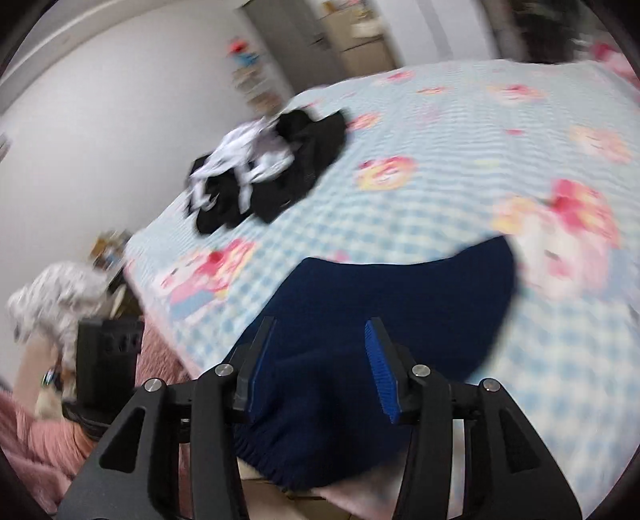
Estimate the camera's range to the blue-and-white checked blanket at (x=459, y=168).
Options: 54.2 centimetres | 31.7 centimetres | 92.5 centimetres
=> 31.7 centimetres
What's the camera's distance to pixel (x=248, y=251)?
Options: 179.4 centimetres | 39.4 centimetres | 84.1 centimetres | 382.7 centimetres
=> 39.4 centimetres
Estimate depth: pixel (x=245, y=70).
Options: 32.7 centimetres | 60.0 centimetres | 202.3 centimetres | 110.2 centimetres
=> 202.3 centimetres
